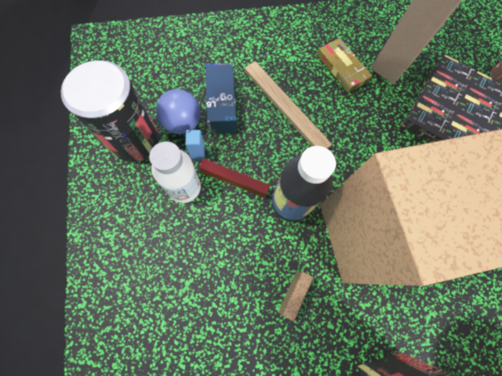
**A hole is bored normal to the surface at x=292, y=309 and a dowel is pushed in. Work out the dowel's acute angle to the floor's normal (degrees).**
0 degrees

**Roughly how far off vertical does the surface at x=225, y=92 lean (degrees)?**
90 degrees

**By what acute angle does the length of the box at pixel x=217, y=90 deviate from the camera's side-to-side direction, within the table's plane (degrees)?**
86 degrees

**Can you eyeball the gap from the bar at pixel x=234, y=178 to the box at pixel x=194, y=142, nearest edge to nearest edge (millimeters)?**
5 millimetres

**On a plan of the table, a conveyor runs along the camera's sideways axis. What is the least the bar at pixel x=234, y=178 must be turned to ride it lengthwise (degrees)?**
22 degrees

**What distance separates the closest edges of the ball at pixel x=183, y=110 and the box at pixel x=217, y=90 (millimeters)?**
9 millimetres

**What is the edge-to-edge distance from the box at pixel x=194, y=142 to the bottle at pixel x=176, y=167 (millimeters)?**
16 millimetres

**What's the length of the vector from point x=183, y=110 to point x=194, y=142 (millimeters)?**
47 millimetres

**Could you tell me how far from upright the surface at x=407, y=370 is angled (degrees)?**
0 degrees

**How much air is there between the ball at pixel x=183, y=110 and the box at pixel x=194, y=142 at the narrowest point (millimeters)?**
14 millimetres

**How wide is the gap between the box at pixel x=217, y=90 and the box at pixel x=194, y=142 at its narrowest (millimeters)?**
21 millimetres

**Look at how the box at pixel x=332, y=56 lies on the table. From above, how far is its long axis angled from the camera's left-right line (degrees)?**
58 degrees

